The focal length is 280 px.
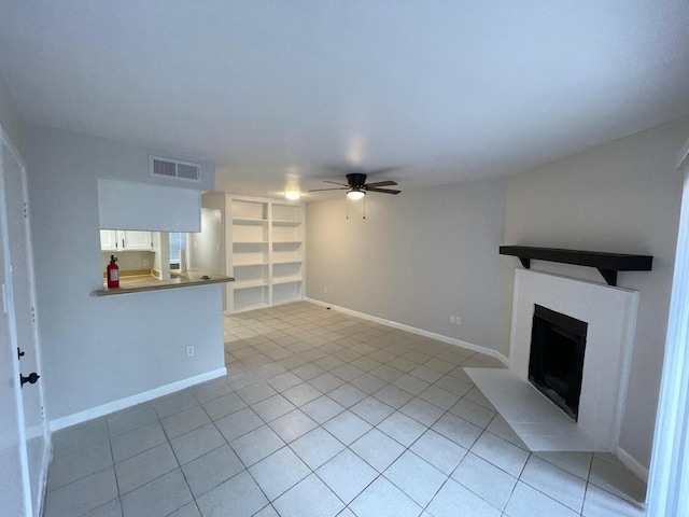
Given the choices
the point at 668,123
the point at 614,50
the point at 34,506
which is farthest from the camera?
the point at 668,123

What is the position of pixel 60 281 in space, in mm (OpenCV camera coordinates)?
(-2290, 187, 2227)

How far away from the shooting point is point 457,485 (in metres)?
1.83

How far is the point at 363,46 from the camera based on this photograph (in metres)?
1.13

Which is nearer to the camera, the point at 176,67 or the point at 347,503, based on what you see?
the point at 176,67

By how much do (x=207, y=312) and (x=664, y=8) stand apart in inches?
147

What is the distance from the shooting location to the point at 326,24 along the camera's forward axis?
3.31 feet

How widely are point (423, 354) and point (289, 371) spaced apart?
6.03 ft

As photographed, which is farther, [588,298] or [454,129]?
[588,298]

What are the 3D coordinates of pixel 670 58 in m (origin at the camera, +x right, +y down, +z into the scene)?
(1.39, -0.85, 1.18)

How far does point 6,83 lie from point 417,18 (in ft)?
6.80

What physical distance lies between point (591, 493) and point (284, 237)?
6.00 metres

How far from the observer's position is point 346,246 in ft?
18.8

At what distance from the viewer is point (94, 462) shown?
196 centimetres

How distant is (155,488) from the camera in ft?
5.82

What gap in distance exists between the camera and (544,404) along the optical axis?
2.73m

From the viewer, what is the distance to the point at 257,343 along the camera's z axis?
4.20 meters

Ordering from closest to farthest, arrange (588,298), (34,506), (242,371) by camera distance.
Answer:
(34,506), (588,298), (242,371)

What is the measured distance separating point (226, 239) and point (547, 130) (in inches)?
202

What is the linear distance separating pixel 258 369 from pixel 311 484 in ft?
5.76

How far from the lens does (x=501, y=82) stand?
139 centimetres

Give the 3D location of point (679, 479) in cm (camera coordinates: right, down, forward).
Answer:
(165, 109, 136)

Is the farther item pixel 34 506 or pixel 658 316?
pixel 658 316
